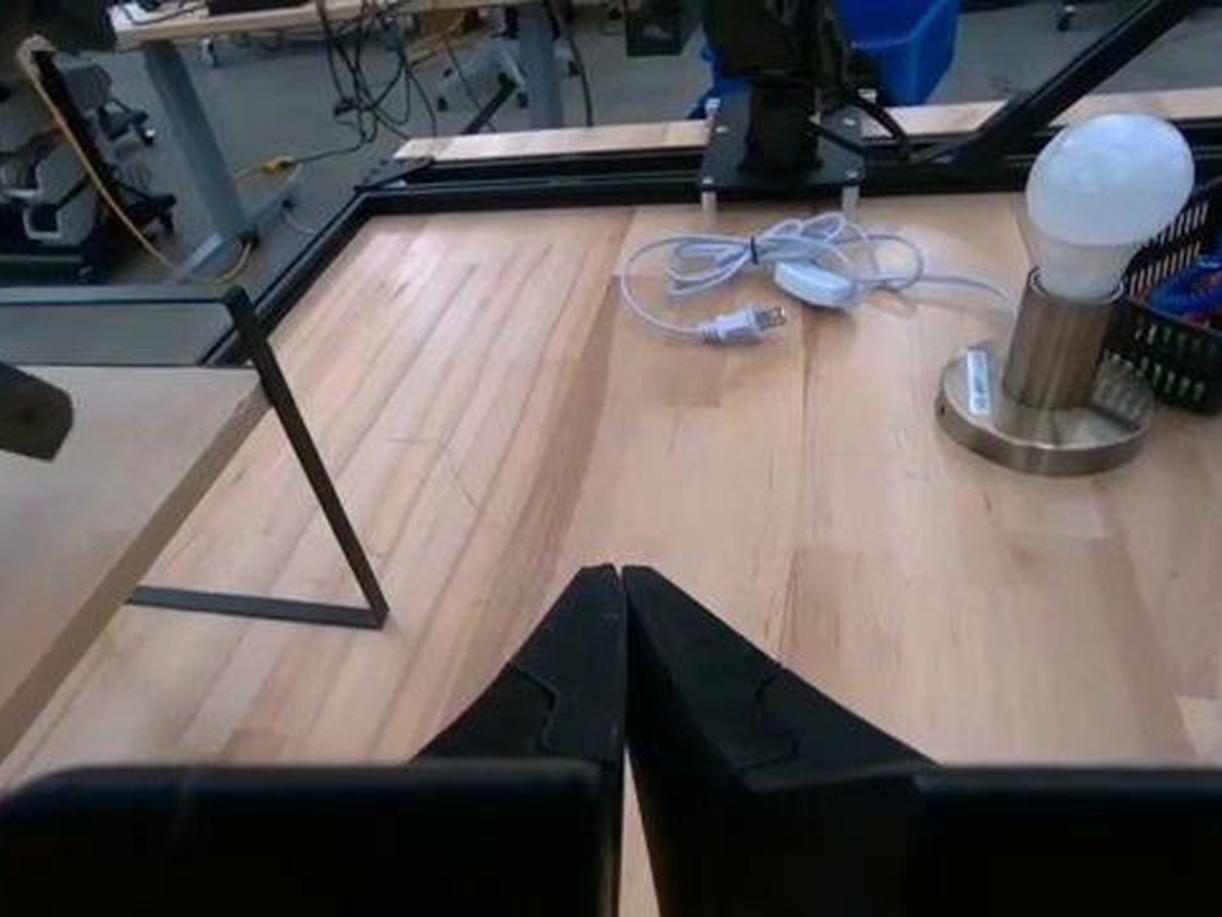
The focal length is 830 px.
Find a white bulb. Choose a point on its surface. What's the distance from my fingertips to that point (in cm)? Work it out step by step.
Where the fingertips would meet: at (623, 611), depth ≈ 11.0 cm
White bulb: at (1113, 169), depth ≈ 33.4 cm
Forward = object depth - fingertip depth = 33.4 - 11.0 = 22.4 cm
Right of the fingertips ≈ 22.2 cm
Down from the fingertips ≈ -14.1 cm
Total distance = √(forward² + right² + down²) = √(22.4² + 22.2² + (-14.1)²) = 34.5 cm
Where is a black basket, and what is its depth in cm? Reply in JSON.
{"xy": [1197, 368], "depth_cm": 39.8}
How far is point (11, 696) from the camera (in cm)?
20.5
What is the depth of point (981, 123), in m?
0.613
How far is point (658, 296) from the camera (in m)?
0.577
